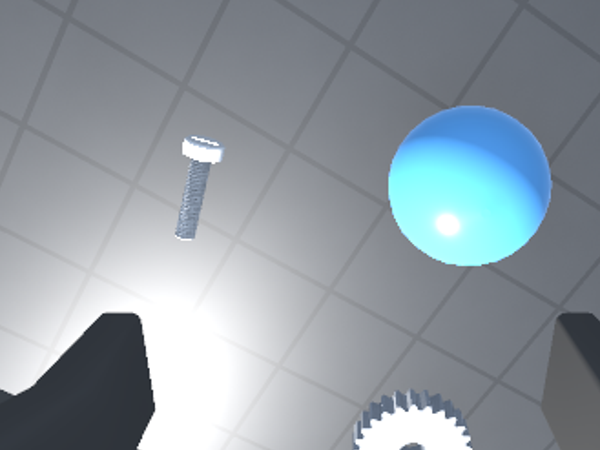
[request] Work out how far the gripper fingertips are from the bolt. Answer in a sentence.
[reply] The gap is 5.2 inches.
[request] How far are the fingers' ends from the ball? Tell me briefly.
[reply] Estimated at 3.3 inches.
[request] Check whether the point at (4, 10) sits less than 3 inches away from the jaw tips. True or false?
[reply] False
